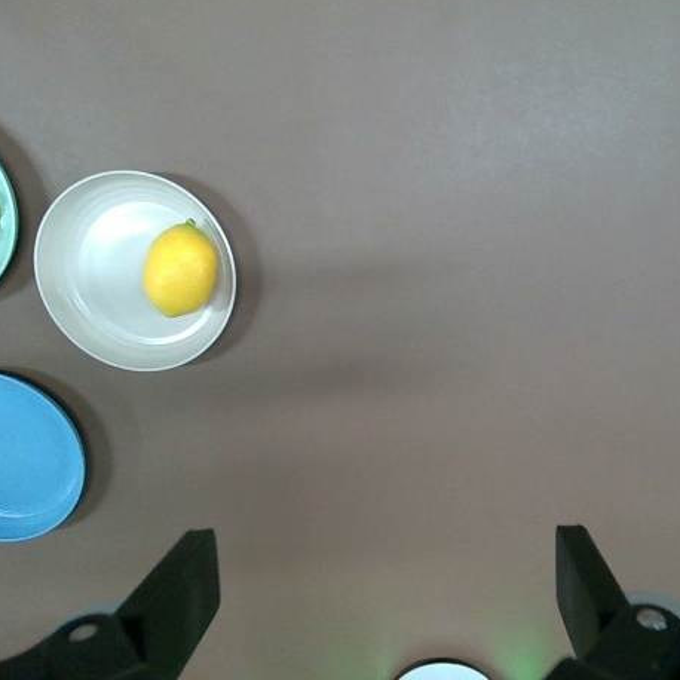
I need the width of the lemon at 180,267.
~7.1 cm.
